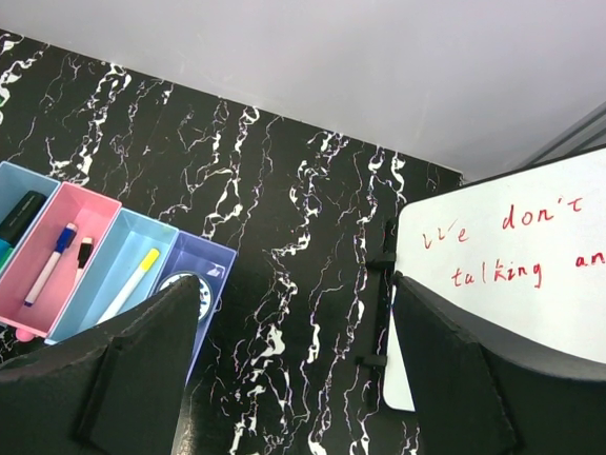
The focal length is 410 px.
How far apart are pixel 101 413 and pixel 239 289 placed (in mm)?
483

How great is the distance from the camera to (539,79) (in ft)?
1.676

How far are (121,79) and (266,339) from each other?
454mm

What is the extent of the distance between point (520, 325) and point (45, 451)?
46.6cm

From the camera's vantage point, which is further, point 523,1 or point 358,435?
point 358,435

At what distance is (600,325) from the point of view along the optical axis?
15.06 inches

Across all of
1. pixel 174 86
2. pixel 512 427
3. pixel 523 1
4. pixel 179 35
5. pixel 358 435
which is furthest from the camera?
pixel 174 86

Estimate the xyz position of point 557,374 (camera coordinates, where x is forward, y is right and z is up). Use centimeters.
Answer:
(6.3, 3.9, -2.2)

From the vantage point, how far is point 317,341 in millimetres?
552

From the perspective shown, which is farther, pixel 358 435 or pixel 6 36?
pixel 6 36

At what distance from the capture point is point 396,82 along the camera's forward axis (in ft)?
1.851

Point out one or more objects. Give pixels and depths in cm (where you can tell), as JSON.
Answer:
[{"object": "yellow-capped pen", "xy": [130, 282], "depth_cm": 51.5}, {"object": "blue-capped pen", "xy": [49, 261], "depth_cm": 49.7}, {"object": "round blue tin", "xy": [204, 303]}]

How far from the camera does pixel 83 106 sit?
602mm

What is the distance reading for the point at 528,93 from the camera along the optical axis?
1.756ft

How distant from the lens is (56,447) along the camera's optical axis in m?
0.063

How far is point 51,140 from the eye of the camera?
57.1 cm

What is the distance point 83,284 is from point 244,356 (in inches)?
8.26

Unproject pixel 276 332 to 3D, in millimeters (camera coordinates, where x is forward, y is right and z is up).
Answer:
(545, -36, -139)
